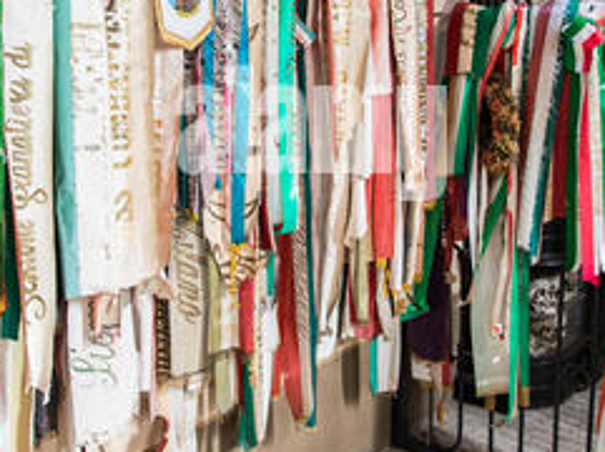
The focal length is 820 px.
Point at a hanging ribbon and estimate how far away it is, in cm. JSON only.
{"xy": [591, 146], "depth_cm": 190.8}
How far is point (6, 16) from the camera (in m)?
1.209
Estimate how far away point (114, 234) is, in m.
1.345
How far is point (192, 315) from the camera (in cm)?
153.3
